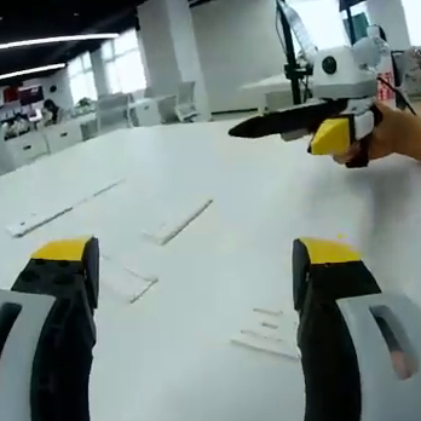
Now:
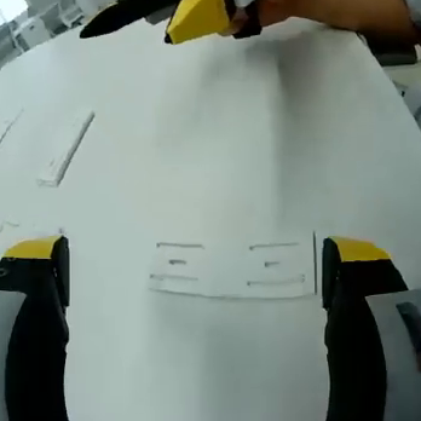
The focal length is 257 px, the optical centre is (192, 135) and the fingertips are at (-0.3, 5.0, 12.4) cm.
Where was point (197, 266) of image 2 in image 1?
[285, 332]
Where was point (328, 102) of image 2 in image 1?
[412, 229]
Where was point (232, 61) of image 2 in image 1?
[336, 187]
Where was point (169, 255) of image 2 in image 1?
[262, 319]
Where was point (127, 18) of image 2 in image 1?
[265, 130]
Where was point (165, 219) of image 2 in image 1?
[265, 293]
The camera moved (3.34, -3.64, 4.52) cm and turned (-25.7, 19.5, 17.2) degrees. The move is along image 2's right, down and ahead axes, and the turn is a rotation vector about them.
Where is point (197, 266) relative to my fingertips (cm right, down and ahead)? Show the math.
Same point in image 1: (285, 332)
Lens distortion: too large to triangulate
Depth ~ 15.3 cm
Right of the camera ~ 0.4 cm
Down from the camera ~ 8.6 cm
Offset = (right, down, depth) - fingertips = (0.4, 8.6, 15.3) - (-0.3, 5.0, 12.4) = (0.7, 3.6, 2.9) cm
Between the fingers? no
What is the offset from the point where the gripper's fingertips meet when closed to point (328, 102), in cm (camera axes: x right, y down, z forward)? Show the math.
Same point in image 1: (412, 229)
Lens distortion: too large to triangulate
Depth ~ 21.3 cm
Right of the camera ~ 12.6 cm
Down from the camera ~ -3.1 cm
Offset = (right, down, depth) - fingertips = (12.6, -3.1, 21.3) - (-0.3, 5.0, 12.4) = (12.9, -8.1, 8.9) cm
Between the fingers? no
